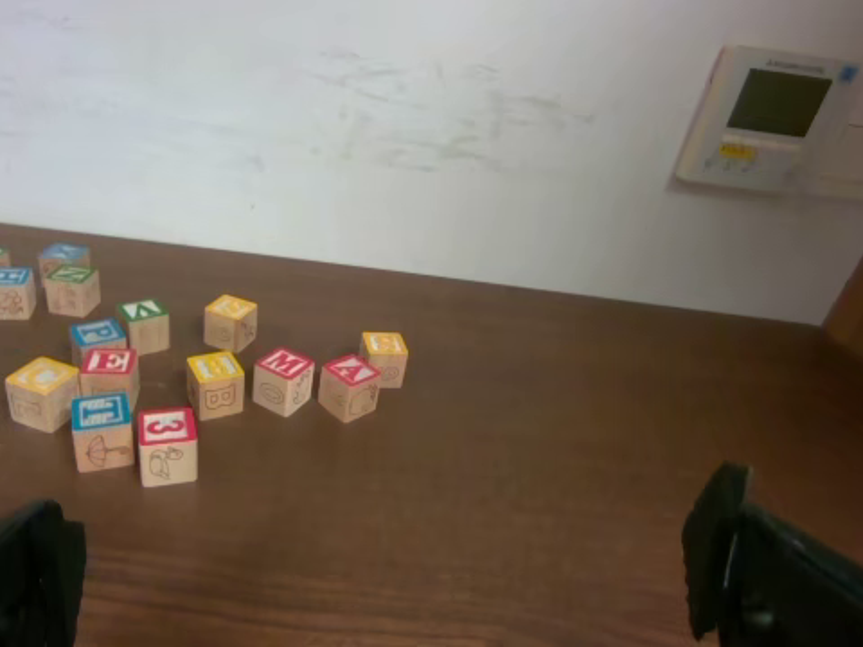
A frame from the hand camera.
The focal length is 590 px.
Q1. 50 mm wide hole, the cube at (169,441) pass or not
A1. yes

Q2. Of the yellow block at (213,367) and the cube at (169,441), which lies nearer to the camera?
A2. That's the cube.

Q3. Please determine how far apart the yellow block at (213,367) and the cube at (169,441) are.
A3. The distance is about 7.5 cm.

